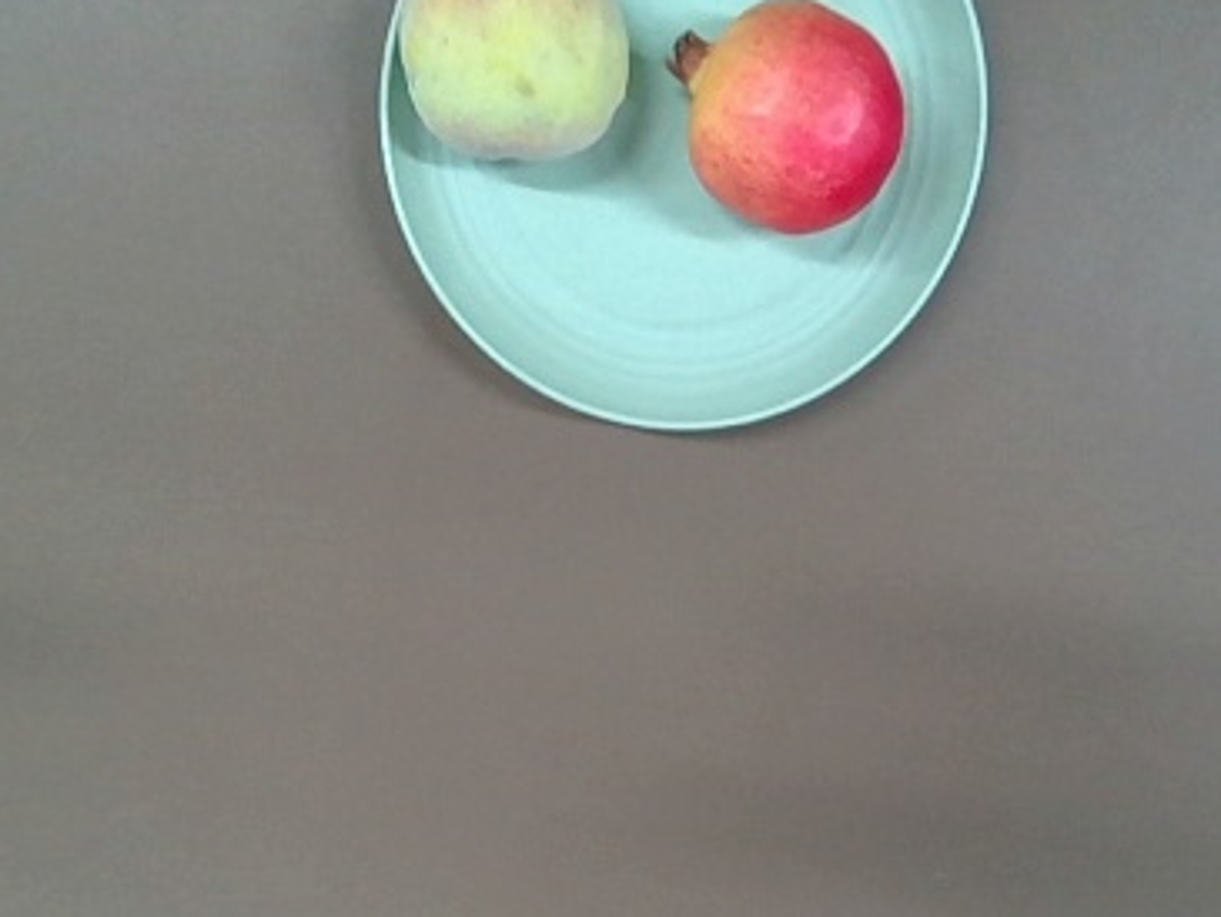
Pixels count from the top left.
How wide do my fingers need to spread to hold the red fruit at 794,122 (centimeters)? 7.4 centimetres
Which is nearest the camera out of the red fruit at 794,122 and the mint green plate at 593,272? the red fruit
